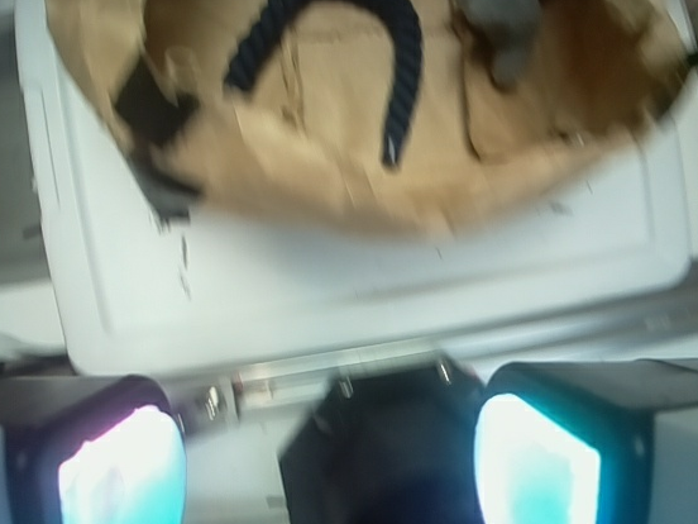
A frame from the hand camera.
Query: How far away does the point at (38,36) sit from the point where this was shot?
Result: approx. 0.228 m
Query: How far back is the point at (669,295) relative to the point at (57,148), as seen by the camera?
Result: approx. 0.049 m
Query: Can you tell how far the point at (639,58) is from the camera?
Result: approx. 0.159 m
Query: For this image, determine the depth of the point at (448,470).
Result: approx. 0.190 m
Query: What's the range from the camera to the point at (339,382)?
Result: approx. 0.246 m
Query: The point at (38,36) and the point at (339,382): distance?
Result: approx. 0.284 m
